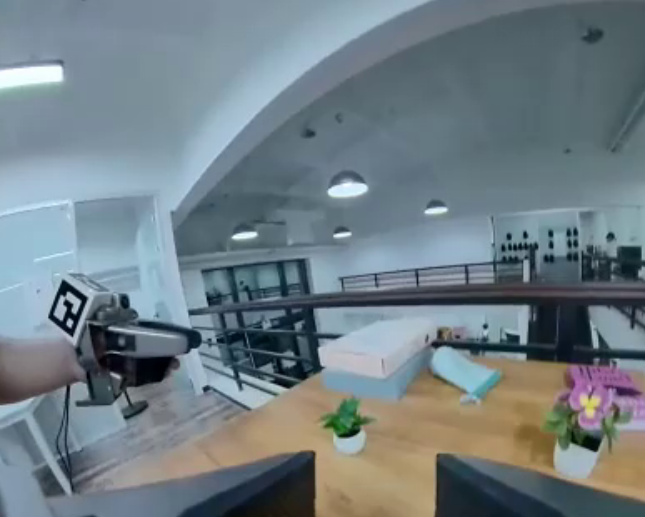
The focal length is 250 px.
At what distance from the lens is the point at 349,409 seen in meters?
0.406

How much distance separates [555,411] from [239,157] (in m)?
2.326

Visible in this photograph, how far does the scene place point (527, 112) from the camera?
10.214ft

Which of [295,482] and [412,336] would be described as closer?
[295,482]

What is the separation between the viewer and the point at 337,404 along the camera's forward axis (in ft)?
1.860

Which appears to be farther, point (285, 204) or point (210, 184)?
point (285, 204)

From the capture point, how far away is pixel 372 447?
1.232 ft

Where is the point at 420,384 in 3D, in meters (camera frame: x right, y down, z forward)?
(0.258, 0.331, 0.577)

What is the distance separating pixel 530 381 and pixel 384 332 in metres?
0.448

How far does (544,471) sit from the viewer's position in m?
0.193

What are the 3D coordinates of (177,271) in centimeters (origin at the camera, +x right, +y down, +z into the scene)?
(-162.7, 7.4, 279.6)

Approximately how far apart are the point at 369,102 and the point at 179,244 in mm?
4142

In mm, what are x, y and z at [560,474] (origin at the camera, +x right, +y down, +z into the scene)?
(345, 301, 171)

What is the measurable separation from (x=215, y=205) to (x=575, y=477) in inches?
236.66

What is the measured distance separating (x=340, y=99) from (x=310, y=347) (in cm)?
320.4

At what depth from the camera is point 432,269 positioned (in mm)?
5998

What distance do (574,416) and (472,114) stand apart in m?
4.570

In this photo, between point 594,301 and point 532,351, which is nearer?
point 594,301

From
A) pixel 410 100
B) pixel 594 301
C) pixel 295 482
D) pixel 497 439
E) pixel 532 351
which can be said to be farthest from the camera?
pixel 410 100

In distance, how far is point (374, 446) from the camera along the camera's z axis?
0.377 m

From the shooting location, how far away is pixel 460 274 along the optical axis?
562.2 centimetres

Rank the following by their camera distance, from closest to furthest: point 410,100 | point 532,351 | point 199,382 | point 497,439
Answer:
point 497,439, point 532,351, point 199,382, point 410,100

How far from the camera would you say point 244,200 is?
18.860 ft
